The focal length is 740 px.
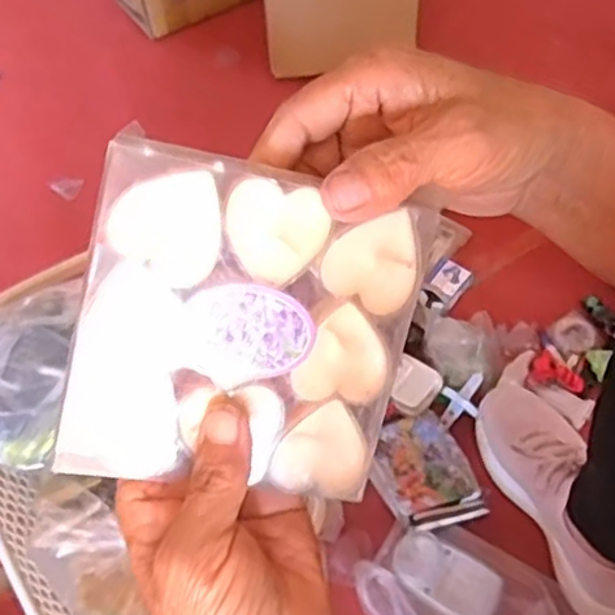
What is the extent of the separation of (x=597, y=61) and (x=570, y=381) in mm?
661

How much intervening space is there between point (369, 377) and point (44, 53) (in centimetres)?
118.2

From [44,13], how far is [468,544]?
1.153 meters

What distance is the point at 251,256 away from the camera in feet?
0.832

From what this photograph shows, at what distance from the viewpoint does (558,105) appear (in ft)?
0.915

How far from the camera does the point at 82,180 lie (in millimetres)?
1067

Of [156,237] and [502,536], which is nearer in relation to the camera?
[156,237]

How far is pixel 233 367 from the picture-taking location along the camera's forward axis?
26.4cm

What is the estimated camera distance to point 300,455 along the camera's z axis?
283mm

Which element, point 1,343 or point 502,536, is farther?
point 502,536

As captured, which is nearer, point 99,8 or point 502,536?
point 502,536

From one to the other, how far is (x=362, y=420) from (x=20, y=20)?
1.307 metres

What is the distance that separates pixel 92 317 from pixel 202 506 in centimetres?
7.3

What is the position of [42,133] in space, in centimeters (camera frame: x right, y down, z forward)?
(-41.6, -27.4, 114.1)

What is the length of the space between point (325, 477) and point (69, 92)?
3.487 ft

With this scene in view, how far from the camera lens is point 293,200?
25.3cm

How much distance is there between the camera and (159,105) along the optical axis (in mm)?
1145

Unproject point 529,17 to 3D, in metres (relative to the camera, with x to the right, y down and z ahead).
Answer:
(0.390, -0.510, 1.280)

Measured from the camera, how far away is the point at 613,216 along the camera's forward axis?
0.304 metres

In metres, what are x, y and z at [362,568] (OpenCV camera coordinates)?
(0.052, 0.248, 0.725)

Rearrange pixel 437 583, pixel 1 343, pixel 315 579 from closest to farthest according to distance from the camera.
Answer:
pixel 315 579 < pixel 1 343 < pixel 437 583

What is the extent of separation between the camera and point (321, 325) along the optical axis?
0.269 m

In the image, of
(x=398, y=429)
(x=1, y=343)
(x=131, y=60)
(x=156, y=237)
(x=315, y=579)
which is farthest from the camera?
(x=131, y=60)
